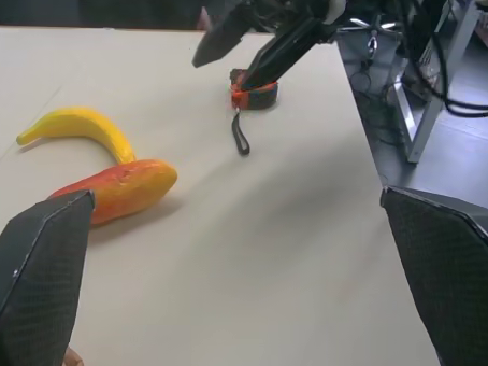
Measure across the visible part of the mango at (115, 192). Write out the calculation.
Actual size: about 4.1 cm
Edge pixels: (108, 169), (123, 215)
Size in pixels = sqrt((123 - 108)^2 + (215 - 169)^2) = 48 px
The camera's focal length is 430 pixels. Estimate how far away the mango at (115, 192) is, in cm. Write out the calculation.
Distance from the camera = focal length * actual size / size in pixels = 430 * 4.1 / 48 = 36.7 cm
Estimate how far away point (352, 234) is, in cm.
35.3
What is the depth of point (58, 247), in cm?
7.8
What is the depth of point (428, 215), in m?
0.082
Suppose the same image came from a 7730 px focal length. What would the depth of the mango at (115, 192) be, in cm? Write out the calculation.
Distance from the camera = focal length * actual size / size in pixels = 7730 * 4.1 / 48 = 660.3 cm
